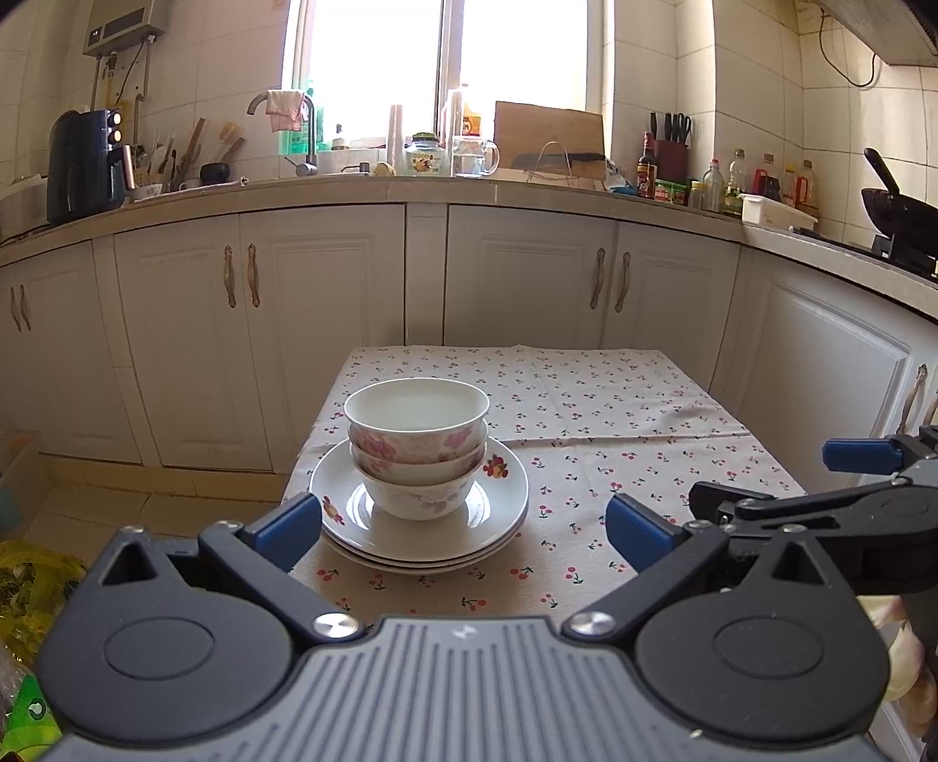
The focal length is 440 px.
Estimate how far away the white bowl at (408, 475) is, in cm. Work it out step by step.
Physical size ≈ 9.3 cm
Edge pixels: (354, 463), (480, 464)
Size in the image = sqrt((480 - 354)^2 + (464 - 463)^2) = 126 px
Distance = focal length * physical size / size in the image = 440 * 9.3 / 126 = 32.5 cm
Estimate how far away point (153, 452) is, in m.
1.042
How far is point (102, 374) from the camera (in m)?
0.910
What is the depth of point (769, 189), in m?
1.013
